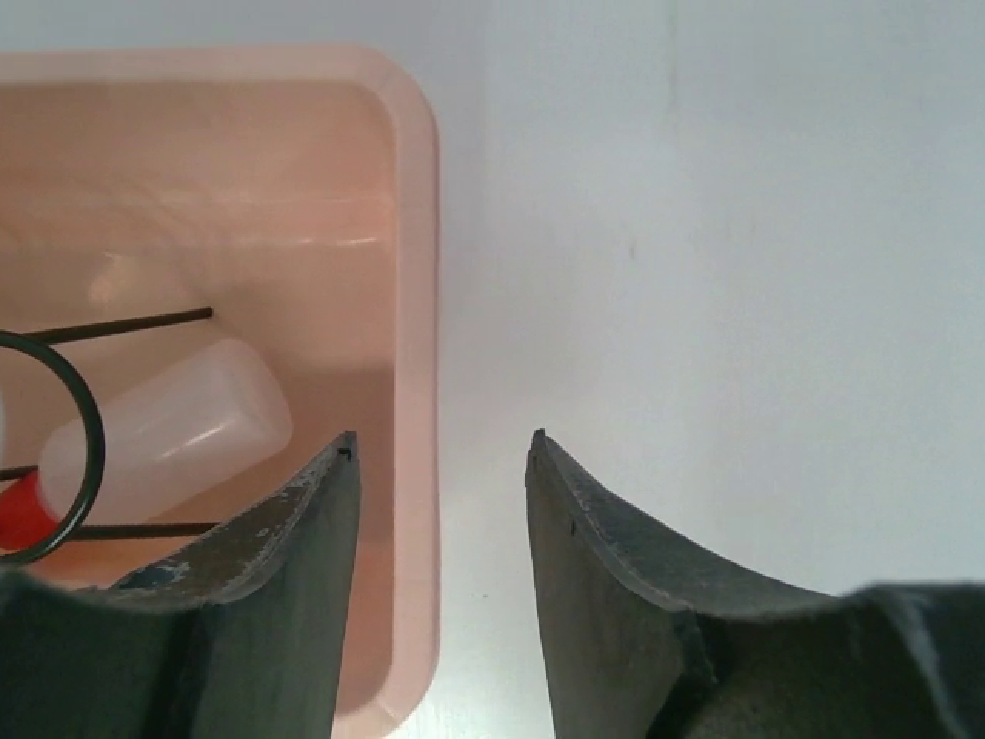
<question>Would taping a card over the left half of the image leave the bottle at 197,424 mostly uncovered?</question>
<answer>No.</answer>
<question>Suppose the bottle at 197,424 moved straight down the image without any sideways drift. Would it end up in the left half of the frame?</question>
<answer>Yes.</answer>
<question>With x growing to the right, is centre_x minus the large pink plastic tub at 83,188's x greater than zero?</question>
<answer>Yes.</answer>
